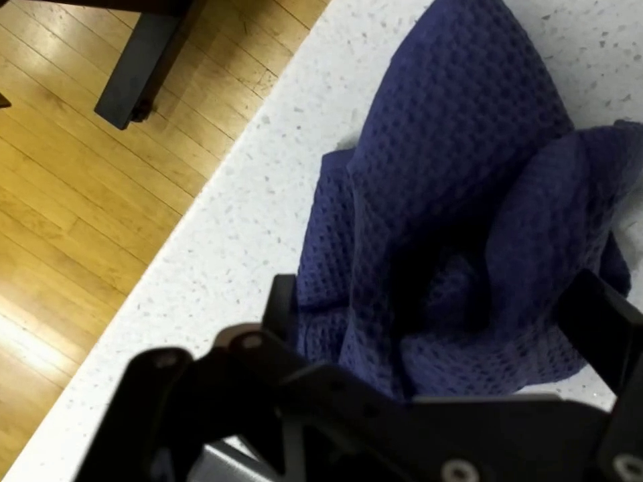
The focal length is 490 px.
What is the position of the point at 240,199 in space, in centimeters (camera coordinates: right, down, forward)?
(-3.8, -2.0, 23.4)

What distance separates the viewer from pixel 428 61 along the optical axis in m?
0.159

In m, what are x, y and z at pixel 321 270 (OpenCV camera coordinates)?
(0.000, 0.012, 0.200)

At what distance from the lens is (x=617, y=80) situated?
0.652ft

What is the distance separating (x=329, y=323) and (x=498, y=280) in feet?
0.240

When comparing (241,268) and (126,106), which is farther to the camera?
(126,106)

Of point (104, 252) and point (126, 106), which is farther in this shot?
point (104, 252)

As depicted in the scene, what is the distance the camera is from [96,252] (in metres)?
1.269

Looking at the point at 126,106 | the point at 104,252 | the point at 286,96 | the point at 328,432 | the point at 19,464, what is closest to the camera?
the point at 328,432

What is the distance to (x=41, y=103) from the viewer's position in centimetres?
114.7

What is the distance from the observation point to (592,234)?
0.142m

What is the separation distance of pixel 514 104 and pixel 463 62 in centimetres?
2.1

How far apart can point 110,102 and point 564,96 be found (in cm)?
105.3

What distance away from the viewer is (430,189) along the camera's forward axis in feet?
0.512

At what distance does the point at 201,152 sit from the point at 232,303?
93.0 cm

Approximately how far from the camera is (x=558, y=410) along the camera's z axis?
94 millimetres

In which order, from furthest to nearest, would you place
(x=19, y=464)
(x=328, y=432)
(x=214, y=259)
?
(x=19, y=464), (x=214, y=259), (x=328, y=432)

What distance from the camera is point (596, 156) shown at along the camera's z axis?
138 millimetres

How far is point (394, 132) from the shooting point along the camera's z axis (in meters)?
0.161

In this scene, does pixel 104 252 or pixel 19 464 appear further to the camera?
pixel 104 252

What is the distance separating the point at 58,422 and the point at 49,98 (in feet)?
3.434

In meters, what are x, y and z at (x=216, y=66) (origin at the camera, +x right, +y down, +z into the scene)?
(-0.224, -0.371, 1.052)

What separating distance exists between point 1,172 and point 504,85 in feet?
4.501
